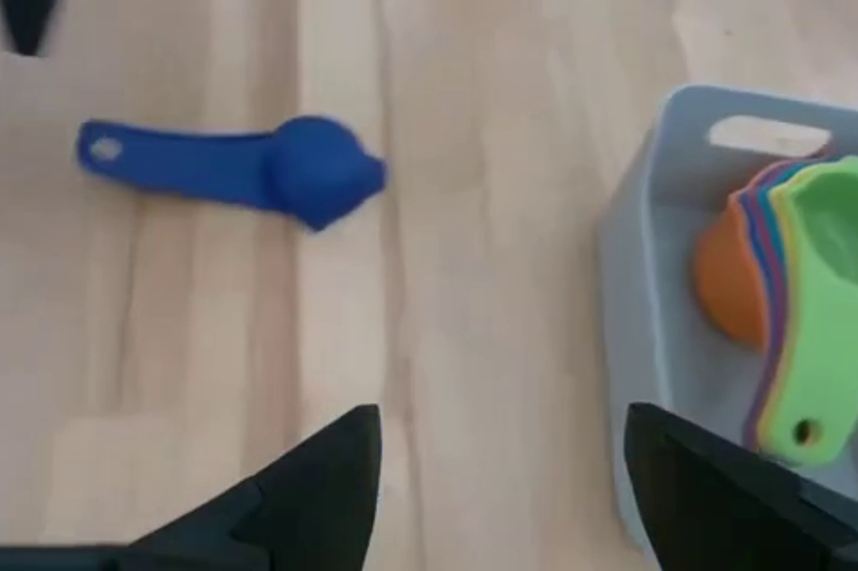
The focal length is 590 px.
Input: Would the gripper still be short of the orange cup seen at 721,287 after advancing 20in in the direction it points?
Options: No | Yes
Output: No
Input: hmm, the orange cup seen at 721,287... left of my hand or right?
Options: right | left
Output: right
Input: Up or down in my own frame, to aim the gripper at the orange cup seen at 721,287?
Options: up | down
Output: down
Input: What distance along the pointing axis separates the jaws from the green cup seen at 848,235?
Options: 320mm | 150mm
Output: 150mm
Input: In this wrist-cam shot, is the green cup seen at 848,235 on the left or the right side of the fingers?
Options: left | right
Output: right
